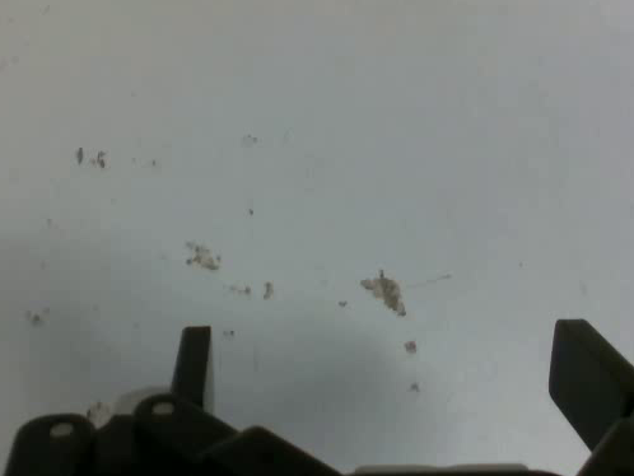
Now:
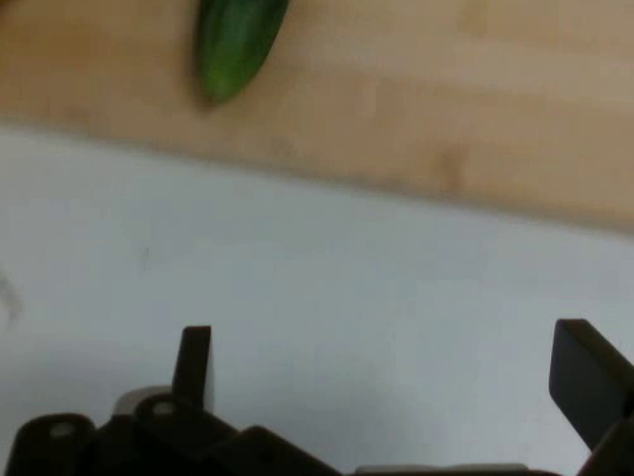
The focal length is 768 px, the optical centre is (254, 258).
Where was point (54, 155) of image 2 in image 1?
out of view
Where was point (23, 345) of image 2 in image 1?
out of view
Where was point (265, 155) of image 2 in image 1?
out of view
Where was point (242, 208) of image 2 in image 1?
out of view
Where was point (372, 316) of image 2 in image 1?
out of view
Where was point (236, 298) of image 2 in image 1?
out of view
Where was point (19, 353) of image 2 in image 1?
out of view
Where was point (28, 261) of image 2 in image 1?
out of view
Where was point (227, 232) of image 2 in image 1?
out of view
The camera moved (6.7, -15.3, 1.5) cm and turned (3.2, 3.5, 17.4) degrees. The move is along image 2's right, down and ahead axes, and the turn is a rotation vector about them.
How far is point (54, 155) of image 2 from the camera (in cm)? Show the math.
In image 1: out of view, so can't triangulate
Estimated depth: about 32.5 cm
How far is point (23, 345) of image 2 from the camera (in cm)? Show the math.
In image 1: out of view, so can't triangulate
Estimated depth: about 30.3 cm
